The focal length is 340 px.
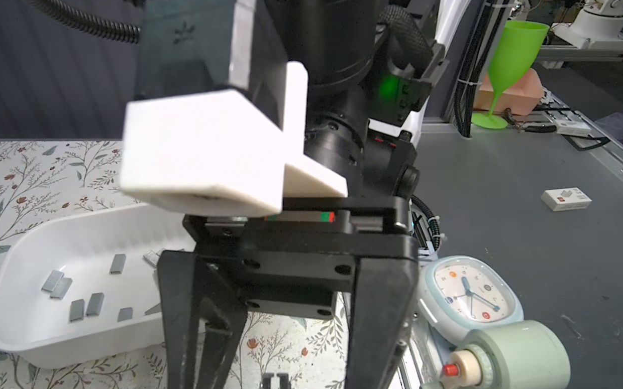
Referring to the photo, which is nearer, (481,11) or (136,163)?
(136,163)

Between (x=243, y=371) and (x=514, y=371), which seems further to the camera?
(x=243, y=371)

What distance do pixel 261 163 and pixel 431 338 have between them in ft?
1.22

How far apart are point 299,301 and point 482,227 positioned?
43.4 centimetres

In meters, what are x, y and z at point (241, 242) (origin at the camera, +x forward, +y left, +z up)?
(0.139, 0.030, -0.019)

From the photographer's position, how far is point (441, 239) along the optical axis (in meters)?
0.50

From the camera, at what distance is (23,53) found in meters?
0.59

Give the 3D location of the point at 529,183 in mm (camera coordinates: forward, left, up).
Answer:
(610, -359, 13)

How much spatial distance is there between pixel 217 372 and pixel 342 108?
0.459ft

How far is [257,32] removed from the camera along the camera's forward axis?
73 millimetres

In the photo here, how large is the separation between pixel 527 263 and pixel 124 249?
0.54 metres

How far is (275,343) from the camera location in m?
0.36

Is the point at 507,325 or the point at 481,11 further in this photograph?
the point at 481,11

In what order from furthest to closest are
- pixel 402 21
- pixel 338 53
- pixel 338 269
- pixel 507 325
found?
pixel 507 325 > pixel 402 21 > pixel 338 53 > pixel 338 269

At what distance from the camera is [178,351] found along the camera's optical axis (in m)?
0.13

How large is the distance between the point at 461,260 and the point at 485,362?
0.16 metres

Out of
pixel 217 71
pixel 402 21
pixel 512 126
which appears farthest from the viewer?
pixel 512 126

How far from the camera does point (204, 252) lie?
0.508 ft

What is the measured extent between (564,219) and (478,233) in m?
0.14

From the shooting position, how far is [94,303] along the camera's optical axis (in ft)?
1.19

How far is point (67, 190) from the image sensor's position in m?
0.51

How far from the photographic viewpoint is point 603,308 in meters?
0.43

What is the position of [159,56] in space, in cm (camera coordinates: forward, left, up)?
(7.3, 3.3, 2.8)
